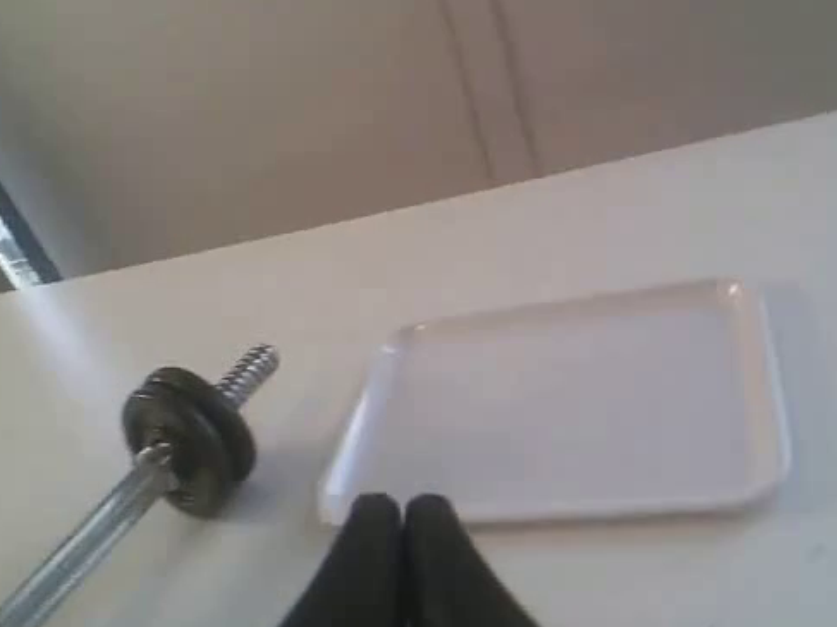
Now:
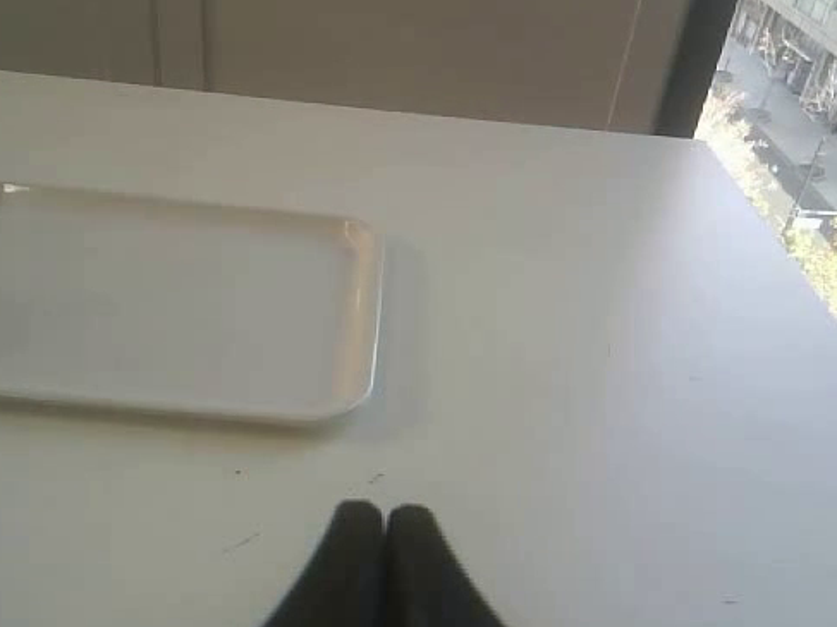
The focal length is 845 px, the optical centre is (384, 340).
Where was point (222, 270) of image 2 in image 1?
[612, 363]
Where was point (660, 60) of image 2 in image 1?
out of view
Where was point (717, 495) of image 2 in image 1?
out of view
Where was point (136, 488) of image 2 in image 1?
[606, 585]
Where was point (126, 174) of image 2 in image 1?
[501, 286]
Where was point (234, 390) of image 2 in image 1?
[660, 482]
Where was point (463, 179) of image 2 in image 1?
[822, 204]
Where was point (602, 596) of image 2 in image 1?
out of view
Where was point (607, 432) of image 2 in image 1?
out of view
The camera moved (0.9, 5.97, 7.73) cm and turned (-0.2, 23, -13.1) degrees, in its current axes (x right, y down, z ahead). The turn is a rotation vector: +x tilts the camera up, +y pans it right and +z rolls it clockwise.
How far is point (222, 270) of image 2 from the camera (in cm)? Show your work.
Match in image 1: (612, 363)
Lens distortion: small
Corrected for the turn = (612, 363) rotated by (0.2, -23, 13.1) degrees = (259, 371)
Parallax in y = 371 − 270 = 101 px
Pixels from centre = 371 − 340 = 31 px
Depth = (focal length × move down − pixels from centre × move ahead) ÷ parallax = (845 × 5.97 − 31 × 7.73) ÷ 101 = (5044.65 − 239.63) ÷ 101 = 4805.02 ÷ 101 = 47.6 cm
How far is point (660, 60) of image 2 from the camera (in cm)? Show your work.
Match in image 1: out of view, so can't triangulate
Depth ≈ 86.8 cm
